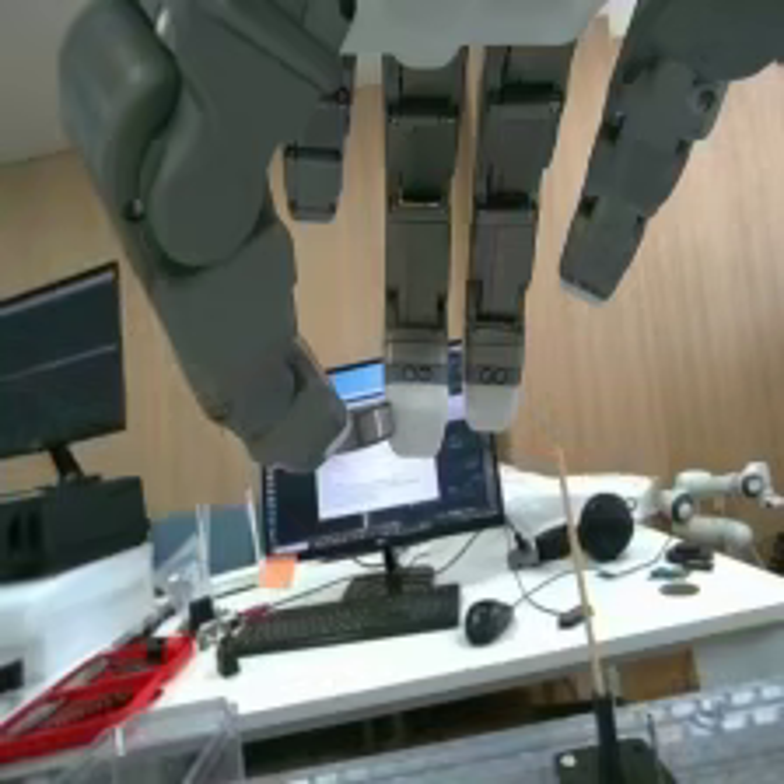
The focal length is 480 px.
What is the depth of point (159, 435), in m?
2.685
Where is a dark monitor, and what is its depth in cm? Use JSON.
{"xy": [61, 344], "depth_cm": 116.8}
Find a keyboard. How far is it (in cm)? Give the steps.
Location: (435, 607)
Endpoints: (218, 650), (455, 600)
Size in the image = √((455 − 218)² + (650 − 600)²) = 242 px
True size ≈ 41.1 cm
Depth = focal length × true size ÷ size in the image = 480 × 41.1 ÷ 242 = 81.5 cm
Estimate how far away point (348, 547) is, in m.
1.041
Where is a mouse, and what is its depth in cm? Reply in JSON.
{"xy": [484, 621], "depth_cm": 73.2}
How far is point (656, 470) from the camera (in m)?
2.459
